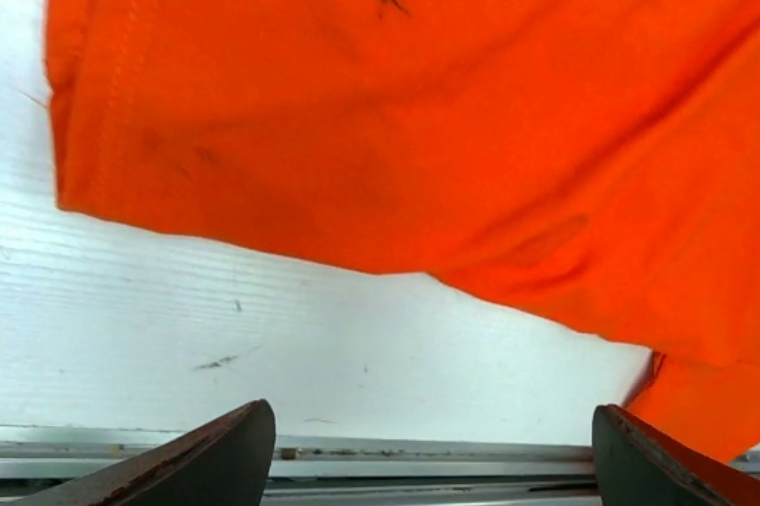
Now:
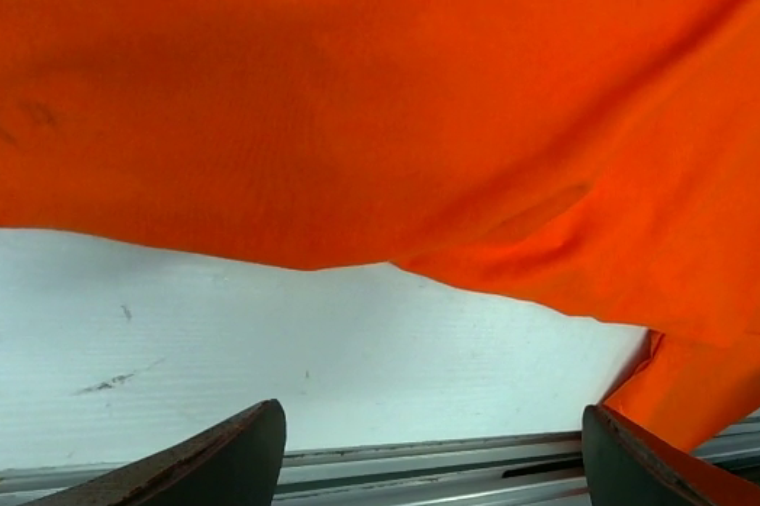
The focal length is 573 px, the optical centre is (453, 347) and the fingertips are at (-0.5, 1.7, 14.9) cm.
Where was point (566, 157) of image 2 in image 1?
[569, 195]
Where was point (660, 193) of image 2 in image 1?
[650, 230]
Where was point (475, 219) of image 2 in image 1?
[498, 241]
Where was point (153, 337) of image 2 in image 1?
[254, 327]
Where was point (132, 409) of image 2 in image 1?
[232, 386]
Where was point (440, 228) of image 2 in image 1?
[471, 247]
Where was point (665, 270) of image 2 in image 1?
[659, 296]
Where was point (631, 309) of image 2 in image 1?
[632, 329]
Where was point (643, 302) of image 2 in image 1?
[642, 323]
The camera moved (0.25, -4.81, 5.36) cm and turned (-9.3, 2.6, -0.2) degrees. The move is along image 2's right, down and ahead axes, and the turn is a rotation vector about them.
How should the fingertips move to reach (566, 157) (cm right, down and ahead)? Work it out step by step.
Match in image 1: (569, 195)
Lens distortion: small
With the camera's turn undone = (569, 195) rotated by (9.3, -2.6, 0.2) degrees = (549, 92)
Parallax in y = 92 - 157 = -65 px
Pixels from centre = 92 - 347 = -255 px
Depth = (focal length * move down - pixels from centre * move ahead) / parallax = (573 * (-4.81) - (-255) * 5.36) / (-65) = (-2756.13 - (-1366.8)) / (-65) = -1389.33 / (-65) = 21.4 cm
Right of the camera = (x - centre x) * depth / focal length = (566 - 453) * 21.4 / 573 = 4.2 cm
Down from the camera = (y - centre y) * depth / focal length = (157 - 347) * 21.4 / 573 = -7.1 cm
Offset = (right, down, depth) - fingertips = (4.2, -7.1, 21.4) - (-0.5, 1.7, 14.9) = (4.7, -8.8, 6.5) cm
Would closing now pinch that exact spot? no
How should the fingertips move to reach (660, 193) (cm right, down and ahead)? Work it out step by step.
Match in image 1: (650, 230)
Lens distortion: small
With the camera's turn undone = (650, 230) rotated by (9.3, -2.6, 0.2) degrees = (631, 132)
Parallax in y = 132 - 193 = -61 px
Pixels from centre = 132 - 347 = -215 px
Depth = (focal length * move down - pixels from centre * move ahead) / parallax = (573 * (-4.81) - (-215) * 5.36) / (-61) = (-2756.13 - (-1152.4)) / (-61) = -1603.73 / (-61) = 26.3 cm
Right of the camera = (x - centre x) * depth / focal length = (660 - 453) * 26.3 / 573 = 9.5 cm
Down from the camera = (y - centre y) * depth / focal length = (193 - 347) * 26.3 / 573 = -7.1 cm
Offset = (right, down, depth) - fingertips = (9.5, -7.1, 26.3) - (-0.5, 1.7, 14.9) = (10.0, -8.8, 11.4) cm
Would closing now pinch that exact spot? no
